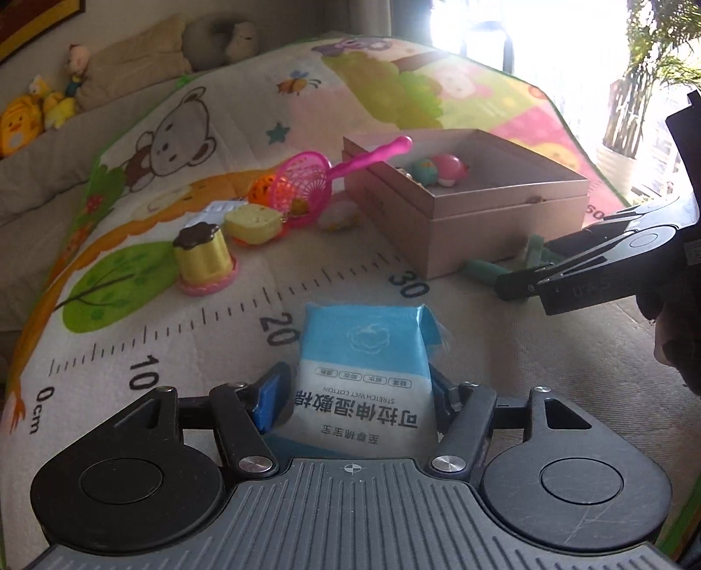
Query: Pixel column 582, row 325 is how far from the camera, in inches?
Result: Its depth is about 7.8 inches.
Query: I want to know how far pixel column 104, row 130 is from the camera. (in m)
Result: The camera is 0.842 metres from pixel column 104, row 130.
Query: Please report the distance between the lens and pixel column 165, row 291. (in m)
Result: About 0.252 metres from the camera.
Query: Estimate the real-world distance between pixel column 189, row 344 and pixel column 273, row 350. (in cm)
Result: Straight line: 6.3 centimetres.
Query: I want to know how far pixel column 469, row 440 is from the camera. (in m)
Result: Looks like 0.070 metres.
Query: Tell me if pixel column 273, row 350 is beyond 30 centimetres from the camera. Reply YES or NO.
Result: NO
